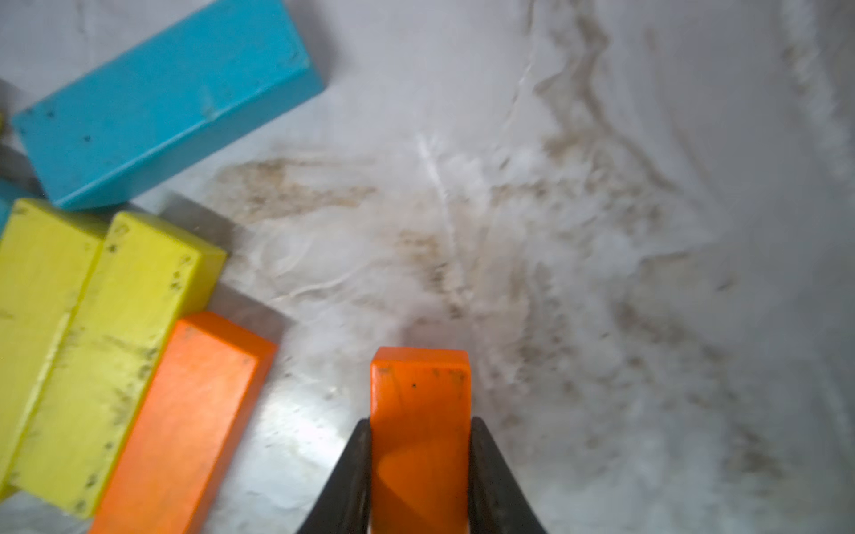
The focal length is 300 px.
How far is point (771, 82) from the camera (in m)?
0.10
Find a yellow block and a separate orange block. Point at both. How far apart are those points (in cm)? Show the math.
Yellow block: at (158, 268), depth ≈ 9.4 cm
Separate orange block: at (420, 379), depth ≈ 8.5 cm
Gap in the image plane ≈ 8.7 cm
Depth gap = 9.4 − 8.5 = 0.9 cm
Distance = √(gap in the image plane² + depth gap²) = √(8.7² + 0.9²) = 8.7 cm
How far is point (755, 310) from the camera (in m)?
0.11
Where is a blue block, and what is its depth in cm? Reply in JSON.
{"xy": [217, 74], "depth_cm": 9.1}
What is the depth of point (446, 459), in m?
0.09
